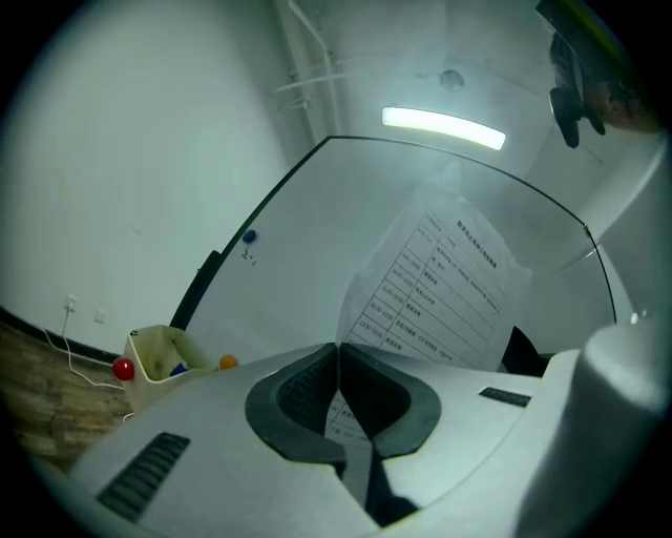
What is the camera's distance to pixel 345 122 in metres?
1.122

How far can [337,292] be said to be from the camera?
0.173 m

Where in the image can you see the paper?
(436, 289)

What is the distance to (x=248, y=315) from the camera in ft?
0.563

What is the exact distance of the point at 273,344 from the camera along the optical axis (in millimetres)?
154

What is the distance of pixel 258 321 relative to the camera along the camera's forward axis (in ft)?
0.551

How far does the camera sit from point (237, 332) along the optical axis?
163 mm
